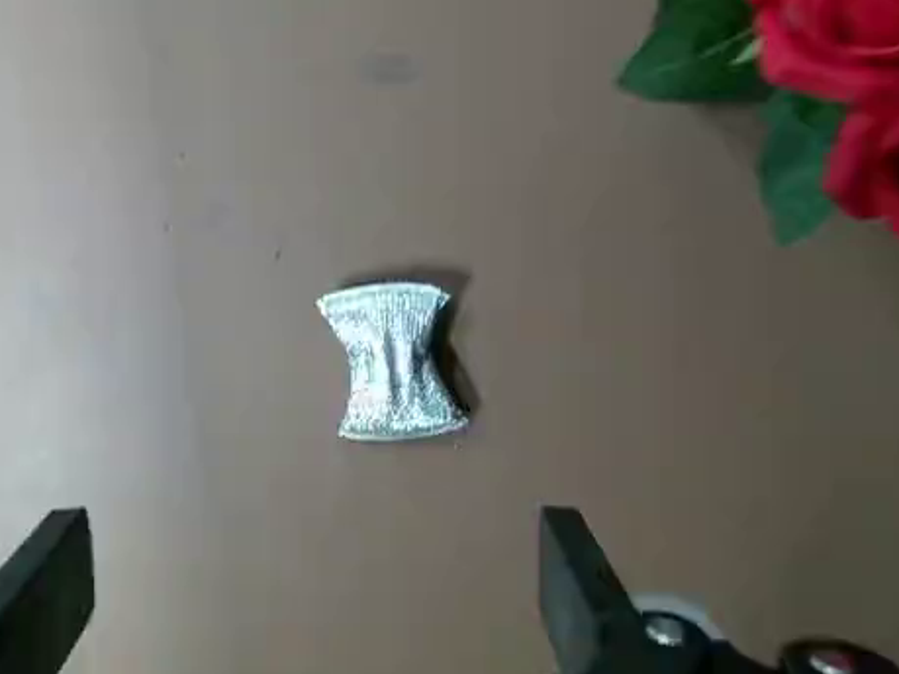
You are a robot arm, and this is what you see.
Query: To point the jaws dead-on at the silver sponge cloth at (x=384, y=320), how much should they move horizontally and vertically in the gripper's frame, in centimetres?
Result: right 2.3 and down 4.0
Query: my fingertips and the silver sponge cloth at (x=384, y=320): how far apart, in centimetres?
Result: 38.6
